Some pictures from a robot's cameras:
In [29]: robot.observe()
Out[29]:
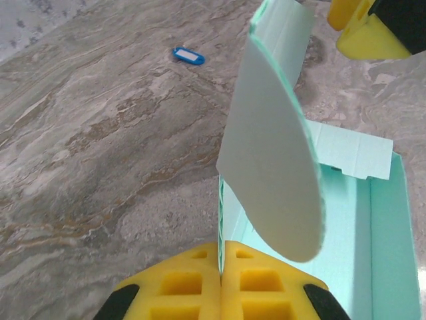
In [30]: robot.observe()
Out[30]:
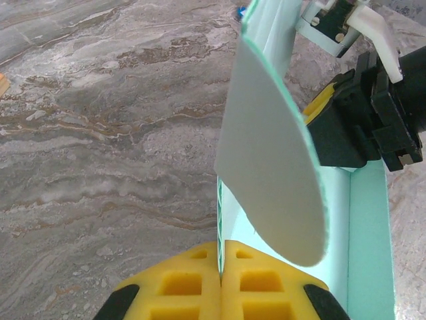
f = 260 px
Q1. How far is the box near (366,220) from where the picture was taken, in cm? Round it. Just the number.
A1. 20

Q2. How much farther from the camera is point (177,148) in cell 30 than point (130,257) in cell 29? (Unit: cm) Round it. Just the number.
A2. 4

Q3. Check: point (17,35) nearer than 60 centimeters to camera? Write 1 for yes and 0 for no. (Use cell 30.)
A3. 1

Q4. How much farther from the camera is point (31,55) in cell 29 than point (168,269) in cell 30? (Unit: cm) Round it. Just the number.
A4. 31

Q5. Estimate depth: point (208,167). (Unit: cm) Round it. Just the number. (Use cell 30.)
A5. 24

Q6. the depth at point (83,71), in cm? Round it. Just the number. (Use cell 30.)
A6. 27

